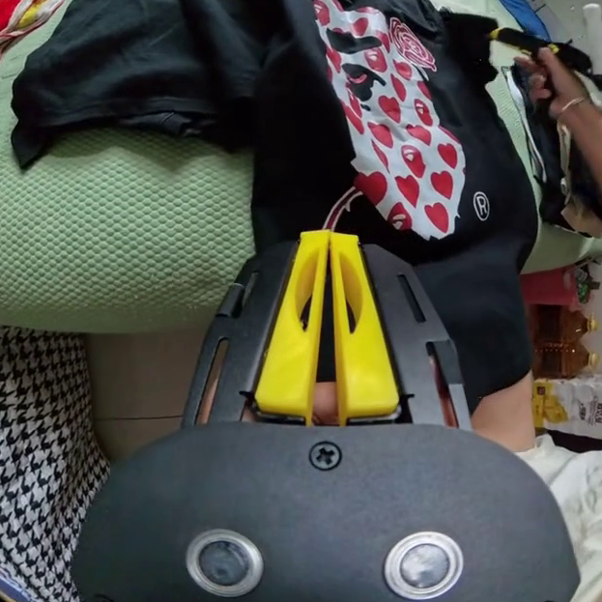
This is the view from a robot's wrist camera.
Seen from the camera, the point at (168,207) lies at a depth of 0.212 metres.
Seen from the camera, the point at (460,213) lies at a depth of 0.304 metres.
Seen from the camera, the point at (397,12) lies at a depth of 0.262 metres.
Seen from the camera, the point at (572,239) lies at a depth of 0.443 metres.
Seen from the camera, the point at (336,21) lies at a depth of 0.233 metres.
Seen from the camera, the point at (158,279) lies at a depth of 0.226 metres.
